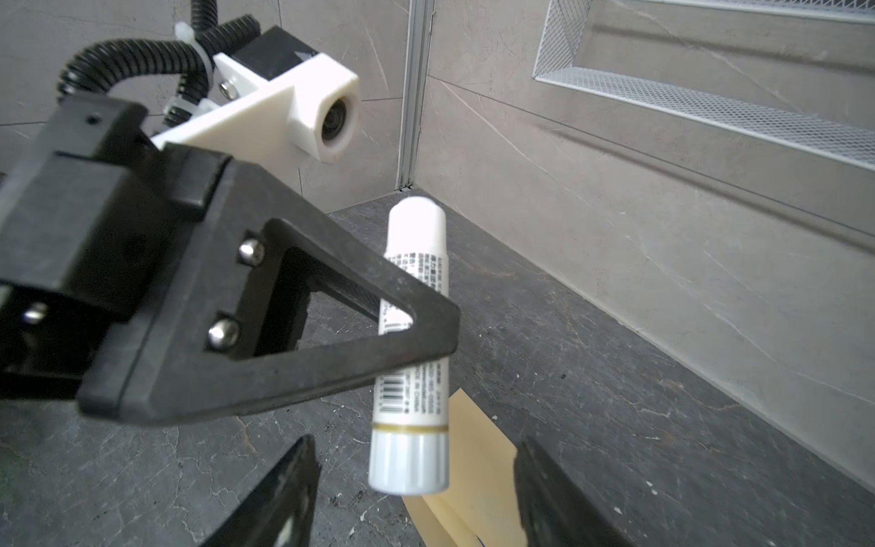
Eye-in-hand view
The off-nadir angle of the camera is 51 deg.
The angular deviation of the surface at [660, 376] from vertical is 90 deg.
